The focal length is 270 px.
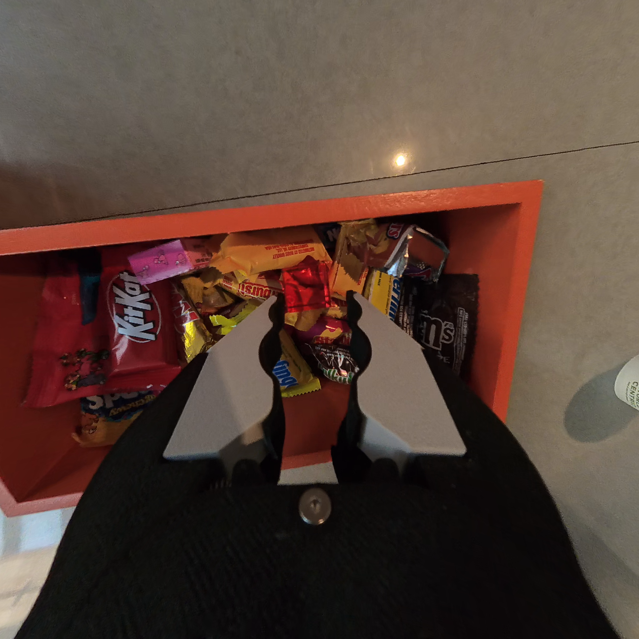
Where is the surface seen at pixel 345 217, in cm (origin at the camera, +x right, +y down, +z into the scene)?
(1.0, -3.9, 10.2)

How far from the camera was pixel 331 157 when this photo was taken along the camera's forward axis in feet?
0.60

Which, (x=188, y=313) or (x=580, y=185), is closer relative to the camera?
(x=188, y=313)

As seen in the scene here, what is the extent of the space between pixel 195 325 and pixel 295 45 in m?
0.18

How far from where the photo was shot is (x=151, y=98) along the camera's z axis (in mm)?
163

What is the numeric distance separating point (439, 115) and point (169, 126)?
0.18 metres

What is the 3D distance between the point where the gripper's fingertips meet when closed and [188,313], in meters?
0.07

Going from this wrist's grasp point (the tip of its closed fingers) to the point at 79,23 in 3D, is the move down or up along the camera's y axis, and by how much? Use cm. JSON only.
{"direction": "up", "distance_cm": 15.1}

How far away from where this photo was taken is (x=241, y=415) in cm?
7.2

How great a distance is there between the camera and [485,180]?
20.1 centimetres

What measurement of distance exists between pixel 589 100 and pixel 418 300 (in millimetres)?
191

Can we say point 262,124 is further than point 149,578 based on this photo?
Yes

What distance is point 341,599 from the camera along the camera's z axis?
0.131ft

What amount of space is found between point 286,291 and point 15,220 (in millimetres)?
187

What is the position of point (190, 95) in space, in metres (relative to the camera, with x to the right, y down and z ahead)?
(-0.079, -0.138, 0.165)

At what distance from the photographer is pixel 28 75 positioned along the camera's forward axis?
153 mm

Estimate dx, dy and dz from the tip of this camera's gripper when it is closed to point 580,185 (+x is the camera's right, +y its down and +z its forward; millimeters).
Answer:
(206, -92, 57)

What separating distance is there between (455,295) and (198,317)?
150mm

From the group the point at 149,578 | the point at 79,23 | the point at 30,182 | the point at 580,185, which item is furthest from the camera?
the point at 580,185

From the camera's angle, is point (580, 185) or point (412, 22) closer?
point (412, 22)

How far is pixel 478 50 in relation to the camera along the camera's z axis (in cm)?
17.5

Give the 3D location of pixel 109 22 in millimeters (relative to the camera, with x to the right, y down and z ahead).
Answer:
(-118, -167, 150)

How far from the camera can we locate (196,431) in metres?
0.07

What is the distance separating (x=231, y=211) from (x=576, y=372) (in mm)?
350

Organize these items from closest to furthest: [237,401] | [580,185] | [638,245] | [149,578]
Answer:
[149,578], [237,401], [580,185], [638,245]

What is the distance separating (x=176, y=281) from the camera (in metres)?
0.16

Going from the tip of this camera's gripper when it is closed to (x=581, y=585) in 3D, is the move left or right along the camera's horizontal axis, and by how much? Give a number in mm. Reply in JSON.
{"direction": "right", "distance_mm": 45}
